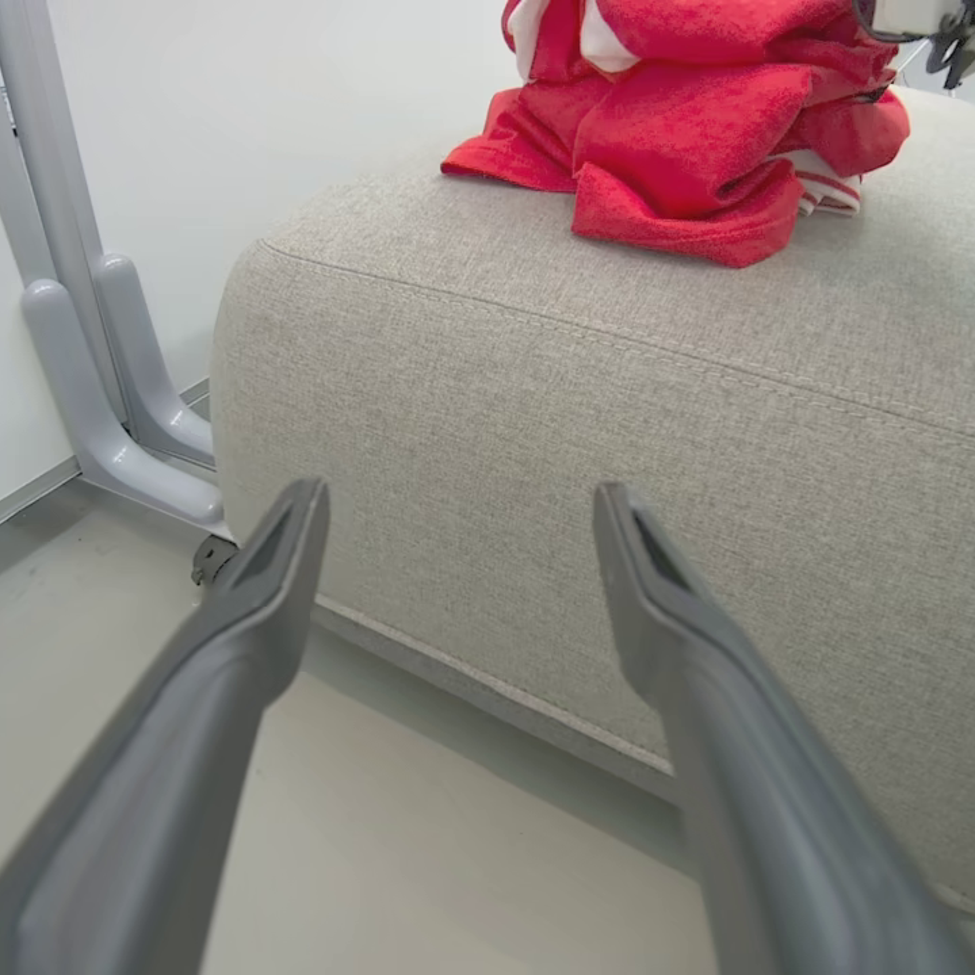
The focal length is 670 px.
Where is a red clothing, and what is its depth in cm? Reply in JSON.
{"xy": [672, 106], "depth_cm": 27.3}
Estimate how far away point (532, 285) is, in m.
0.295
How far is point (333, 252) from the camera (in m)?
0.335
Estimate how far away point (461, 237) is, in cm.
31.8
